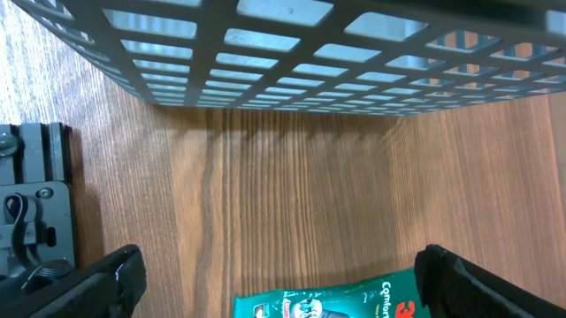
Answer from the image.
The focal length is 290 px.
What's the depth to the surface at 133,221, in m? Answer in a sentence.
I'd say 0.275 m.

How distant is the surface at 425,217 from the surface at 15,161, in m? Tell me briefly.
Somewhere around 0.459 m.

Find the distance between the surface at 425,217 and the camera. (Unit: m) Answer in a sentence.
It's 0.402 m away.

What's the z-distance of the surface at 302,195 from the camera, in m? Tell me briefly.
Around 0.338 m.

